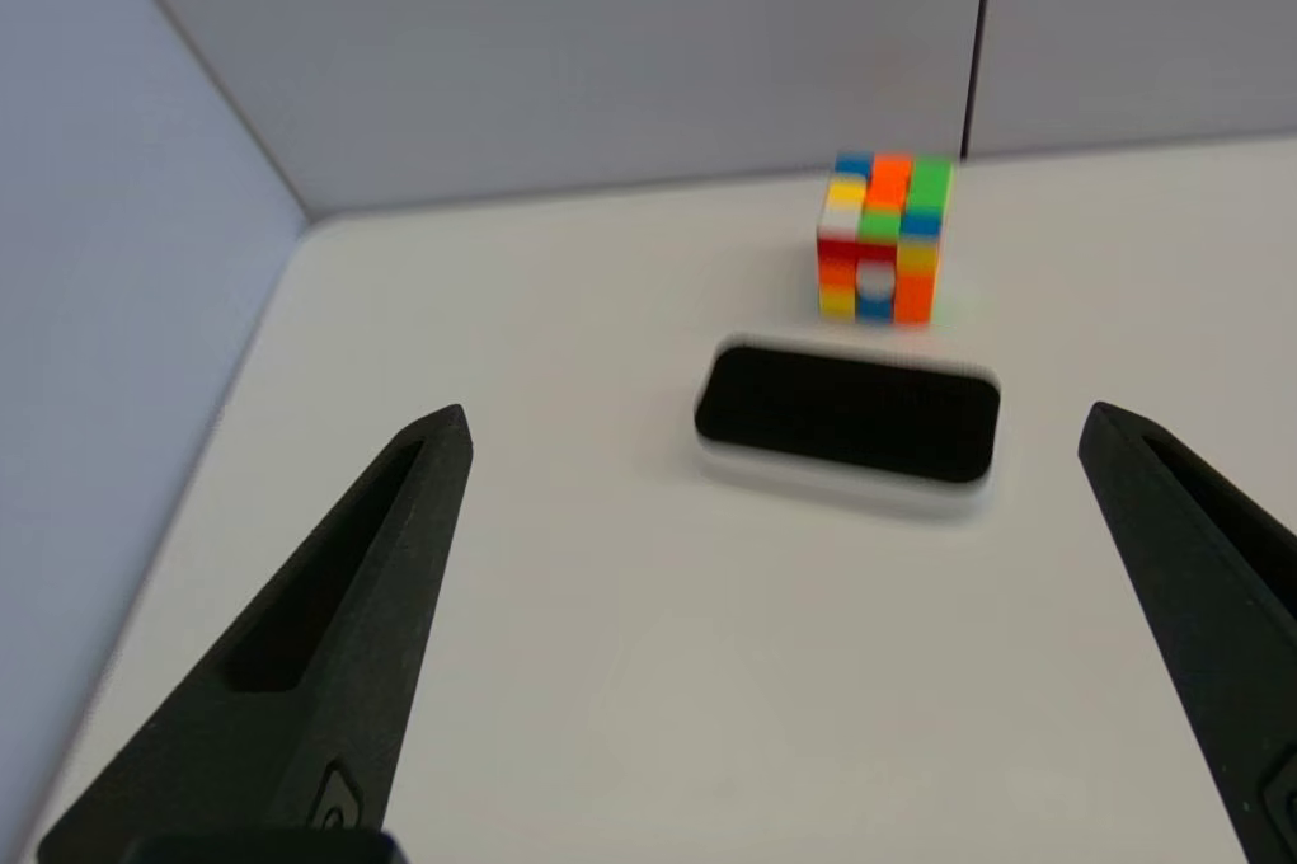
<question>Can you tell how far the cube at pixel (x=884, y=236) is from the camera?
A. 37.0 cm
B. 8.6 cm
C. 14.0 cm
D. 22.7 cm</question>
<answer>A</answer>
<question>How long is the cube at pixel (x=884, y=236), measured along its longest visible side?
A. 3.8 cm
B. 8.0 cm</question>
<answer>B</answer>
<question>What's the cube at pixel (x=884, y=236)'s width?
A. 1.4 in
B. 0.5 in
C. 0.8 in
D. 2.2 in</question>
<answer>D</answer>
